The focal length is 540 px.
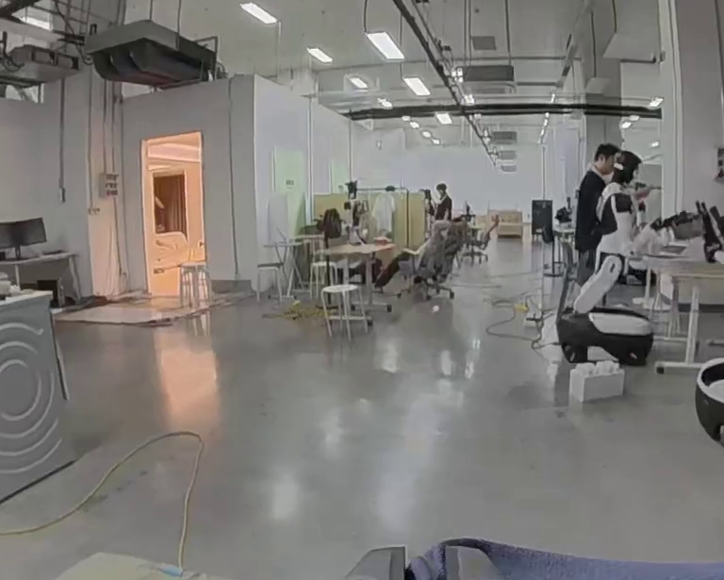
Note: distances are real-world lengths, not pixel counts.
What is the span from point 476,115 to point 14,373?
6.32 meters

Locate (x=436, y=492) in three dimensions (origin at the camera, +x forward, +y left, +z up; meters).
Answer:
(2.123, -0.303, -0.848)

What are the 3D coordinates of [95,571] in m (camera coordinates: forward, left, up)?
(0.908, 0.553, -0.553)

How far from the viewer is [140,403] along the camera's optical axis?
3336 mm

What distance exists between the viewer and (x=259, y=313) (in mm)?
5952

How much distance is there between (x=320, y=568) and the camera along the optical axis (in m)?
1.65

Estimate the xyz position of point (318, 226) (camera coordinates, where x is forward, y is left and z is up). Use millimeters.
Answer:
(6229, 515, 735)

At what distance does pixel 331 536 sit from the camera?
1.85 metres

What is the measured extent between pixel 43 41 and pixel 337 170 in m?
4.49

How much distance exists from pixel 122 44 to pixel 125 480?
5454 mm

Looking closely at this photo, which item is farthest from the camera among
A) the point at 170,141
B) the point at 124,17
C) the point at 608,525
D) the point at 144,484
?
the point at 170,141

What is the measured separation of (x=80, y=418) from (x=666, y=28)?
6567mm

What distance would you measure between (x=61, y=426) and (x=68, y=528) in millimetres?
611

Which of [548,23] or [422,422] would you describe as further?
[548,23]

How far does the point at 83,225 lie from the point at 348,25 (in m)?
4.51

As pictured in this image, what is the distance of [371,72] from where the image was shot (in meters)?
7.44

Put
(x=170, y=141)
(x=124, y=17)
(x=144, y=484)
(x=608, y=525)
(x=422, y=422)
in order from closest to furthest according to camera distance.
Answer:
(x=608, y=525) < (x=144, y=484) < (x=422, y=422) < (x=124, y=17) < (x=170, y=141)

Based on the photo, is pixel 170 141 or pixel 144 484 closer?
pixel 144 484

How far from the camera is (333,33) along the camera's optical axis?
7196mm

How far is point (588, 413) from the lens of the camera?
2805 millimetres

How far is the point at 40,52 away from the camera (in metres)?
5.88

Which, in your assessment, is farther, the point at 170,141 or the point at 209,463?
the point at 170,141

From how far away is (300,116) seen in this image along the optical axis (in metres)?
7.57
